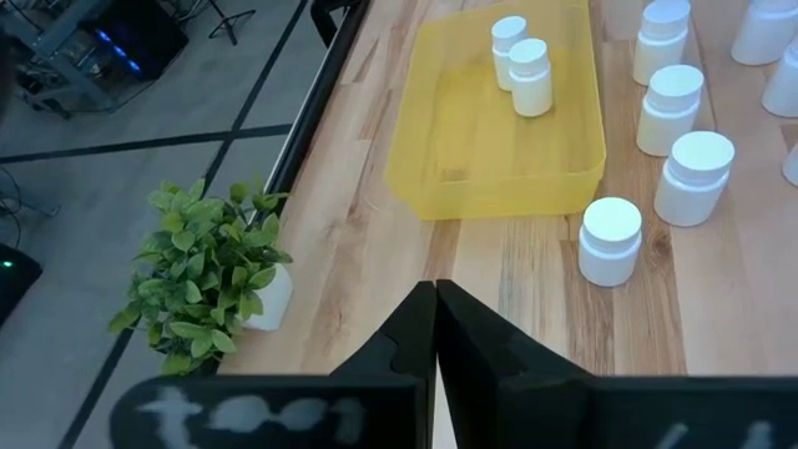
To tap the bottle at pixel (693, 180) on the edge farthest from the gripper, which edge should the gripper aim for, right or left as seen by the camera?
right
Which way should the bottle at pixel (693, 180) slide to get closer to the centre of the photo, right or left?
left
